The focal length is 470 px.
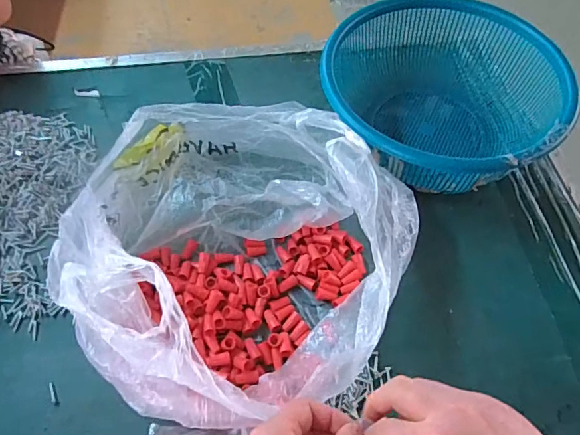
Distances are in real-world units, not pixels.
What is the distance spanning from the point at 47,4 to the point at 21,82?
1843 millimetres

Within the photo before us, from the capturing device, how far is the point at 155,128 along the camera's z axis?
1.743ft

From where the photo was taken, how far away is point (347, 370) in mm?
420

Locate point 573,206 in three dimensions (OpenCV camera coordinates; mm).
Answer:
(348, -13, 577)

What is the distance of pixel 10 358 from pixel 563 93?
651 mm

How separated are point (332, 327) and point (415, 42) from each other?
0.405m

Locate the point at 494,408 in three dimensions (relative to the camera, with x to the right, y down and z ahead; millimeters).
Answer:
(132, 124, 306)

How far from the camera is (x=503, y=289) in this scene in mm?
517

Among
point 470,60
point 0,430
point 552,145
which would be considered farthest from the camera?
point 470,60

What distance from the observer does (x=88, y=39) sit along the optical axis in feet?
6.340

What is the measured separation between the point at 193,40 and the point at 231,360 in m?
1.780

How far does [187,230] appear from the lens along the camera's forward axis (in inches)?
20.26

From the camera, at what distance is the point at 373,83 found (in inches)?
25.62

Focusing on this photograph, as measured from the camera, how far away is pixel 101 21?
2.006 m

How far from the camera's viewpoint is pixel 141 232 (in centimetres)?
51.0

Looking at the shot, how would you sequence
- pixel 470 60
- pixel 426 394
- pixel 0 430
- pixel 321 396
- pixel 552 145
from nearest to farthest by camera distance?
1. pixel 426 394
2. pixel 321 396
3. pixel 0 430
4. pixel 552 145
5. pixel 470 60

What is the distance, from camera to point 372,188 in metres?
0.482

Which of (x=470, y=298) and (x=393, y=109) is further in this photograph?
(x=393, y=109)

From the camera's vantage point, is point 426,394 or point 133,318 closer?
point 426,394

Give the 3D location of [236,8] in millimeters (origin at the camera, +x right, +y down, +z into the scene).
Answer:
(-234, -921, 2090)

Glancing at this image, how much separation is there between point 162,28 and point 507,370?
6.295 ft

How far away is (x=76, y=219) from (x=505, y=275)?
448mm
